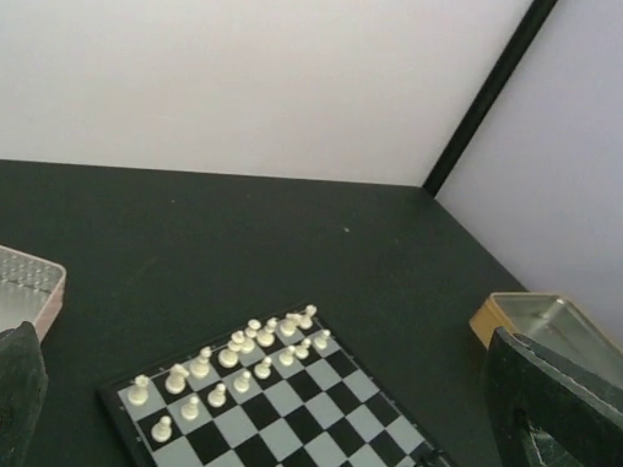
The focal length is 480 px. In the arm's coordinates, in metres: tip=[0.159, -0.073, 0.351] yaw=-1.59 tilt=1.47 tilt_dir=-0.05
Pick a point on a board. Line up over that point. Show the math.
Board: pixel (317, 422)
Where the gripper would land: below the picture
Offset right in the picture ≈ 0.166 m
Offset up in the picture ≈ 0.222 m
Picture right, in the arm's axes = (cos(yaw), sin(yaw)) = (cos(-1.59), sin(-1.59)) = (-0.019, -1.000)
Picture up, in the arm's axes = (-sin(yaw), cos(yaw)) = (1.000, -0.019)
Move = offset right × picture right + offset up × picture up = 0.166 × (-0.019, -1.000) + 0.222 × (1.000, -0.019) = (0.219, -0.170) m
Target = tip + move = (0.159, -0.073) + (0.219, -0.170) = (0.378, -0.243) m
Length of the move = √(0.219² + (-0.170)²) = 0.277 m
Lined up before the move (within 0.02 m)? 0.277 ≥ 0.02, so no
